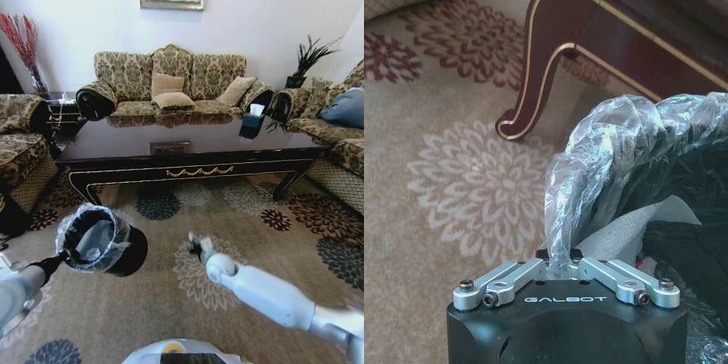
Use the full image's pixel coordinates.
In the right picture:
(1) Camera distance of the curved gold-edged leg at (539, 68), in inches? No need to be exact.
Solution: ~27in
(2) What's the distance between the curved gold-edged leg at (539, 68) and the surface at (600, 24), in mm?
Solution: ~162mm
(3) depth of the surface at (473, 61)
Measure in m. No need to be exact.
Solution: ~0.98m
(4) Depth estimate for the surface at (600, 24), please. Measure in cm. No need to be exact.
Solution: ~58cm
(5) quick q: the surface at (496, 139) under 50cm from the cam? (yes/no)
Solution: no
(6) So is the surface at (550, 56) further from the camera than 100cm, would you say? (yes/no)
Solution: no
